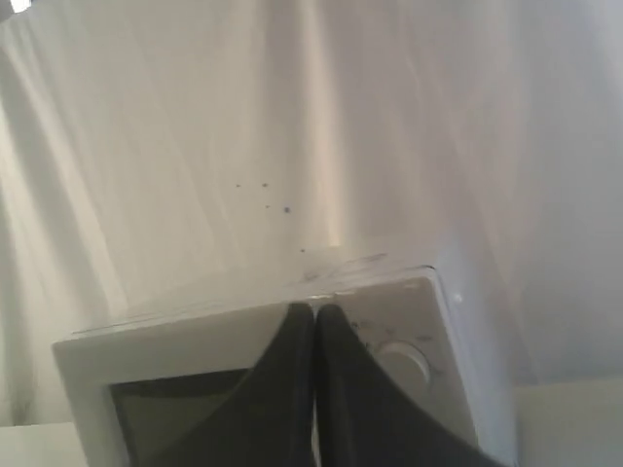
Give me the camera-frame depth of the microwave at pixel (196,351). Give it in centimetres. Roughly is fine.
Close to 46 centimetres.
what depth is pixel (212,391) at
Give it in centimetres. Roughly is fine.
The camera is 46 centimetres from pixel (212,391).
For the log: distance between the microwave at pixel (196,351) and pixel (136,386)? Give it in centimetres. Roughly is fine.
I'd say 10 centimetres.
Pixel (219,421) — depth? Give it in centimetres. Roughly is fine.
That's 7 centimetres.
